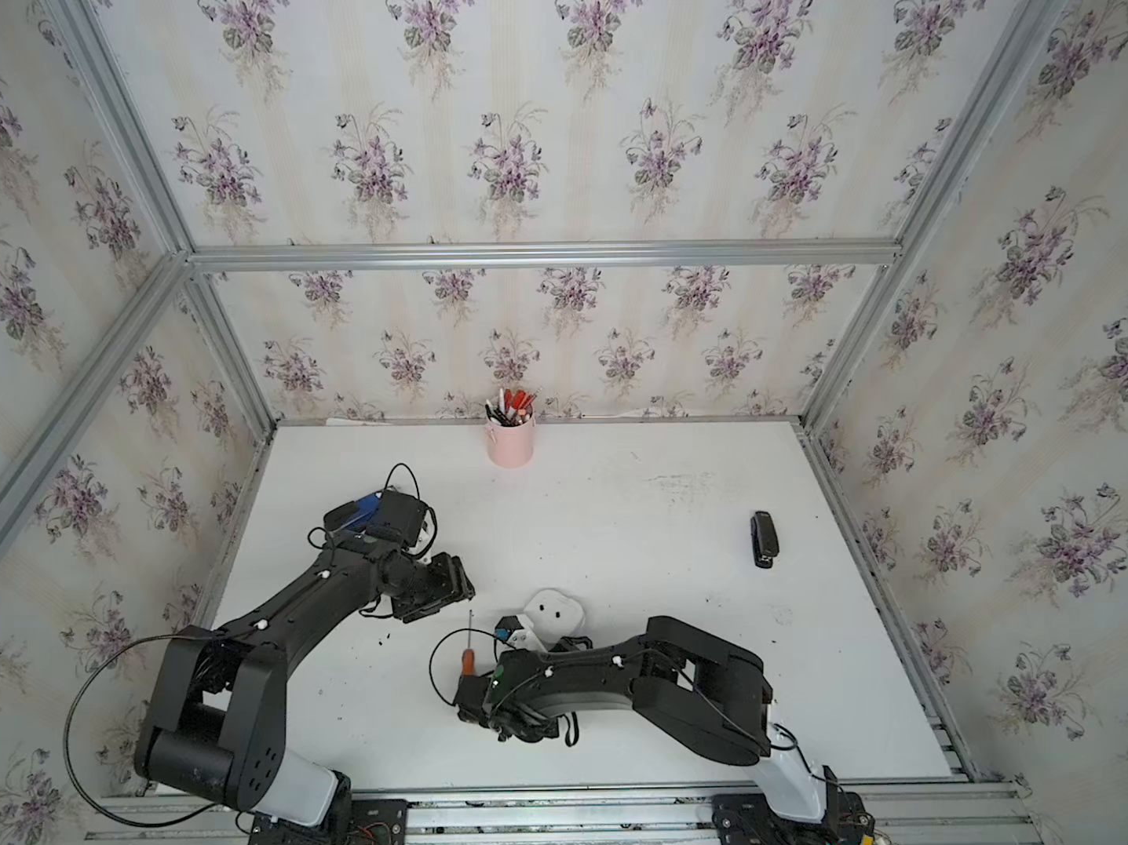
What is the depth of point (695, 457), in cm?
119.2
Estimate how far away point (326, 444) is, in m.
1.217
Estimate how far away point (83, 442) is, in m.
0.706
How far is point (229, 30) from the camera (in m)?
0.747
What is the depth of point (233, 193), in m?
0.900
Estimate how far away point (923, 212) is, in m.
0.908
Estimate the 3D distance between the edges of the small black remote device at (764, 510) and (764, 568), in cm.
11.0
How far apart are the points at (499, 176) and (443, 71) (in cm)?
15.9
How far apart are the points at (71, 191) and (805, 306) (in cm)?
116.6
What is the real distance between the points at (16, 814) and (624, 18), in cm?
121.8
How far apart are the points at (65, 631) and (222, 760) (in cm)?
46.2
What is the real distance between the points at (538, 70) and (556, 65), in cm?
2.5
